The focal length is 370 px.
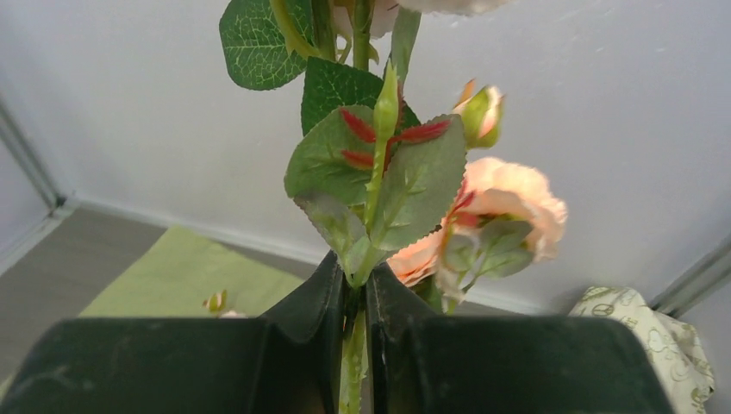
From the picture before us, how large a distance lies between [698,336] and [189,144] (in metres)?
0.860

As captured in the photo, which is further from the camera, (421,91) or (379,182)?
(421,91)

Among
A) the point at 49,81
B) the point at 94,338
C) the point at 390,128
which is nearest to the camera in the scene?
the point at 94,338

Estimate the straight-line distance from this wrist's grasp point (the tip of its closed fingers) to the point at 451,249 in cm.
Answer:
7.1

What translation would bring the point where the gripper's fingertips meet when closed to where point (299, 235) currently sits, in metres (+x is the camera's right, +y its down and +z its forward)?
(-0.115, 0.027, 0.567)

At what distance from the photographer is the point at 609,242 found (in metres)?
0.568

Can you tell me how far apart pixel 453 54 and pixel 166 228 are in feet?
2.073

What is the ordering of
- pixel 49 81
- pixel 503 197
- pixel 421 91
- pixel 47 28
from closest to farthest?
pixel 503 197, pixel 421 91, pixel 47 28, pixel 49 81

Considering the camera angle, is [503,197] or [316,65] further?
[503,197]

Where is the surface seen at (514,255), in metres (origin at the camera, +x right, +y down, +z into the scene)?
(0.082, 0.024, 0.199)

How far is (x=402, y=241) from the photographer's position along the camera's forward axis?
103 mm

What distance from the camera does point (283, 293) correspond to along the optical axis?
0.664 meters

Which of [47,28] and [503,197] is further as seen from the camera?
[47,28]

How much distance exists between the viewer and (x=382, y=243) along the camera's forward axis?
0.102m

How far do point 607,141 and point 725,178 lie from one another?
0.154m

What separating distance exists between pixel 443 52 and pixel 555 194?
26.2cm

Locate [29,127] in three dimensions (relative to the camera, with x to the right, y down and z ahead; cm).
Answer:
(-61.2, -15.6, 68.2)

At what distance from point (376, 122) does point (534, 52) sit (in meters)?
0.413

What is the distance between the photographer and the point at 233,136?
0.594m

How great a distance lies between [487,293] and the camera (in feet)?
2.299

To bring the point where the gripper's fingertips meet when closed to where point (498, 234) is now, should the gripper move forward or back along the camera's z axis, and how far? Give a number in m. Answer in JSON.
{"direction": "forward", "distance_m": 0.044}

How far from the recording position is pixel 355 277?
10.7 centimetres

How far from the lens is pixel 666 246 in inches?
21.60

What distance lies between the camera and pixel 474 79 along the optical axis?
45.0 cm

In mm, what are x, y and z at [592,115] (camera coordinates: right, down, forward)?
(281, -117, 449)

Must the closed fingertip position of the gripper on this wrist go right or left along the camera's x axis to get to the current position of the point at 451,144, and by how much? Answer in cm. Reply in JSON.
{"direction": "right", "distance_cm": 2.6}

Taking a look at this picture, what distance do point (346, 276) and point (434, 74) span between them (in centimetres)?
40.9
